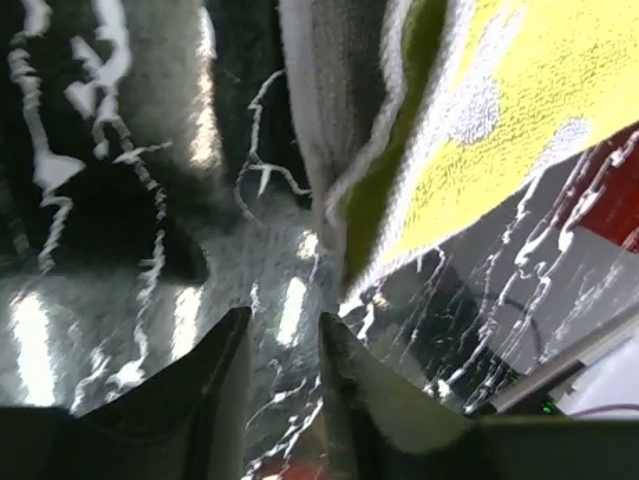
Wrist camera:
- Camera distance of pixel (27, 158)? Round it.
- Relative to the camera, pixel (27, 158) sits at a depth of 10 cm.
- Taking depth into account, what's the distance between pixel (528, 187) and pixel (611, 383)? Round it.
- Measured point to point, pixel (528, 187) and pixel (611, 383) are 70 cm apart.
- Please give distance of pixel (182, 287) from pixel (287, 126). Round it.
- In the real scene, pixel (182, 287) and pixel (287, 126) are separated by 5 cm, point to point.
